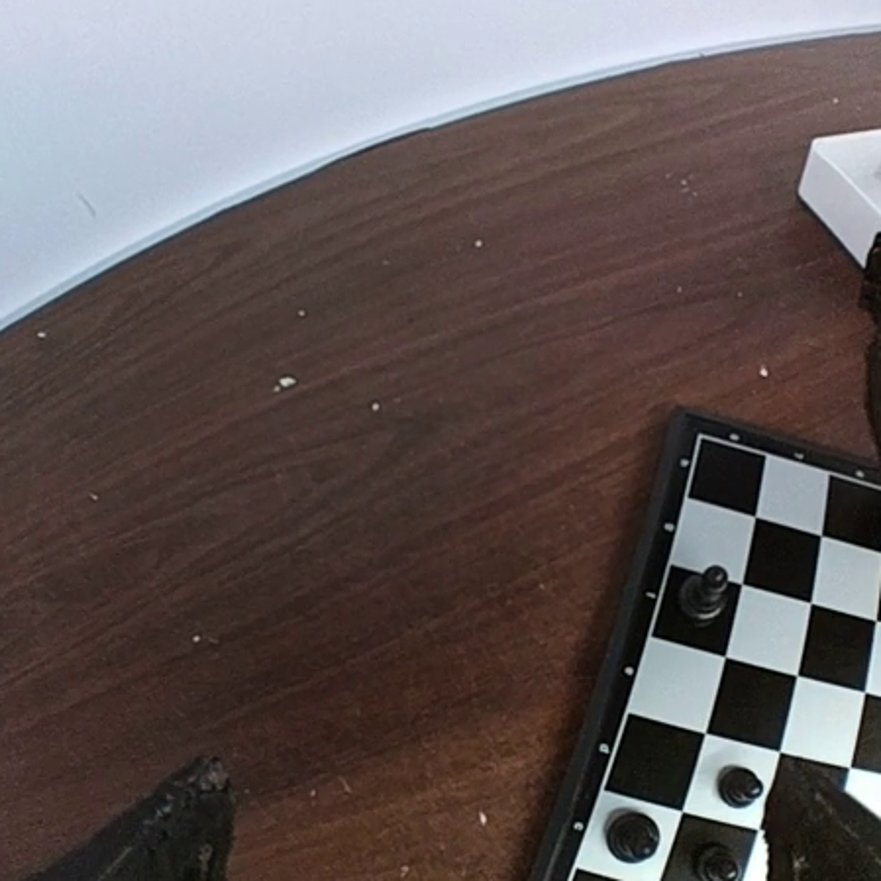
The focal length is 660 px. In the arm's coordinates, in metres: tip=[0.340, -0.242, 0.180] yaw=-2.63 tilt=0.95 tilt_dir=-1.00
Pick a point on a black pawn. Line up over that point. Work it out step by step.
Black pawn: at (630, 834)
Spot straight below the gripper: (534, 805)
Gap right in the image ≈ 0.036 m
Gap up in the image ≈ -0.013 m
Image right, in the arm's axes = (cos(yaw), sin(yaw)) = (cos(-2.63), sin(-2.63)) = (-0.872, -0.490)
Image up, in the arm's axes = (-sin(yaw), cos(yaw)) = (0.490, -0.872)
Move = gap right × image right + gap up × image up = 0.036 × (-0.872, -0.490) + (-0.013) × (0.490, -0.872) = (-0.038, -0.006) m
Target = tip + move = (0.340, -0.242) + (-0.038, -0.006) = (0.302, -0.248) m
Length of the move = √((-0.038)² + (-0.006)²) = 0.038 m
Lined up to begin with (within 0.02 m)? 0.038 ≥ 0.02, so no
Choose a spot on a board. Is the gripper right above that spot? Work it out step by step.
Board: at (850, 662)
Spot straight below the gripper: (534, 805)
Gap right in the image ≈ 0.132 m
Gap up in the image ≈ 0.047 m
Image right, in the arm's axes = (cos(yaw), sin(yaw)) = (cos(-2.63), sin(-2.63)) = (-0.872, -0.490)
Image up, in the arm's axes = (-sin(yaw), cos(yaw)) = (0.490, -0.872)
Move = gap right × image right + gap up × image up = 0.132 × (-0.872, -0.490) + 0.047 × (0.490, -0.872) = (-0.092, -0.106) m
Target = tip + move = (0.340, -0.242) + (-0.092, -0.106) = (0.248, -0.348) m
Length of the move = √((-0.092)² + (-0.106)²) = 0.140 m
Lined up (within 0.02 m)? 0.140 ≥ 0.02, so no
